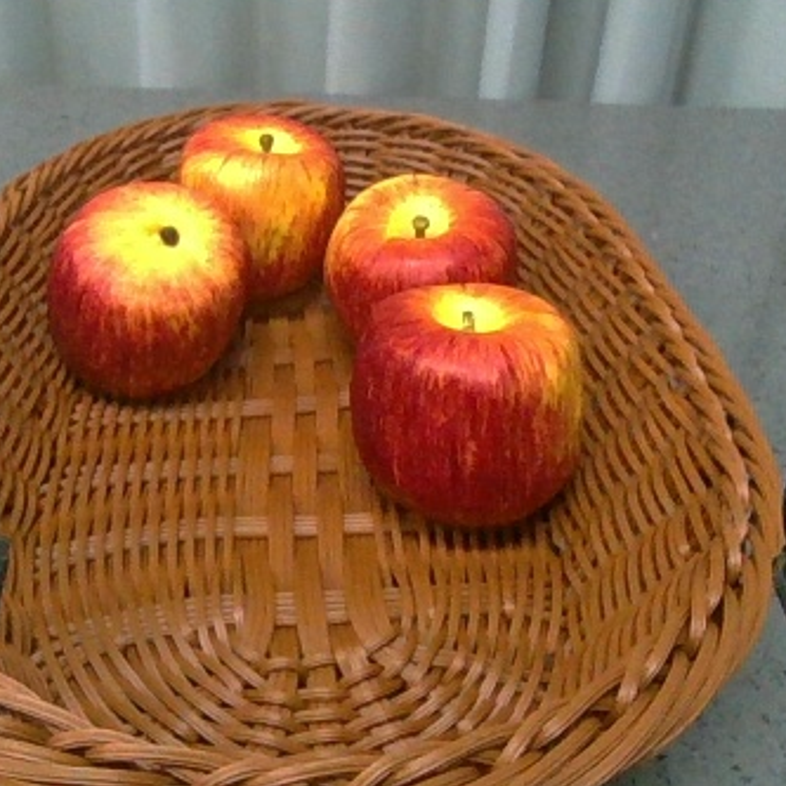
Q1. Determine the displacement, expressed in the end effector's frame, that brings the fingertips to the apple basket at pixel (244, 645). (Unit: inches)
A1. 0.8 inches left, 5.4 inches down, 3.5 inches forward

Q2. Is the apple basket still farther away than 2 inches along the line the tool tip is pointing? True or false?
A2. true

